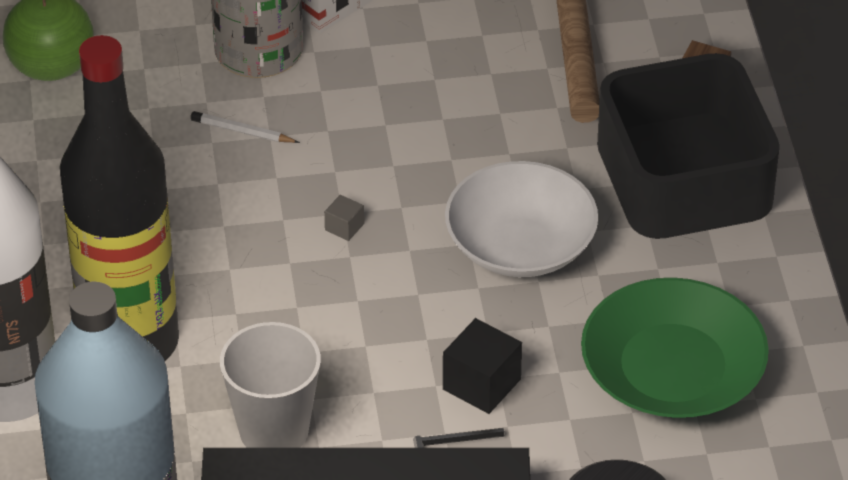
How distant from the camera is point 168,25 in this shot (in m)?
2.72

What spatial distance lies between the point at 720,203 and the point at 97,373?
2.079ft

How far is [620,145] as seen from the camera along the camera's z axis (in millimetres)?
2542

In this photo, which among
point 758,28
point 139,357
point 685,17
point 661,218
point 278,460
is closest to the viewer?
point 139,357

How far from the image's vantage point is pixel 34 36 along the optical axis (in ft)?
8.62

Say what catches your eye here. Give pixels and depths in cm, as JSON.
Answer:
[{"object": "pencil", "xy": [240, 127], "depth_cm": 262.8}, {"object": "bin", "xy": [687, 145], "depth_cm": 261.9}]

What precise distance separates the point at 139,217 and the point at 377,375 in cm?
23.7

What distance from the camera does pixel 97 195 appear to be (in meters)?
2.32

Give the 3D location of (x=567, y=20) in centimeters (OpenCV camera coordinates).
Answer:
(11.9, -18.2, 269.1)

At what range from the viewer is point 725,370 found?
2452 mm

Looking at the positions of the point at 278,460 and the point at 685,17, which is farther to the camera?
the point at 685,17

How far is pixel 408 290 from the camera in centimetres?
251.4

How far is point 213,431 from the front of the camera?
2.42 m

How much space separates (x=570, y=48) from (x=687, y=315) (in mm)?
294

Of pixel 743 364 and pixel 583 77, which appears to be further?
pixel 583 77

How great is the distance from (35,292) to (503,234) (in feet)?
1.32

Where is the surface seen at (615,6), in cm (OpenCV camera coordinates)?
(16.2, -19.7, 273.8)

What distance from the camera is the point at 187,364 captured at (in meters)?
2.46
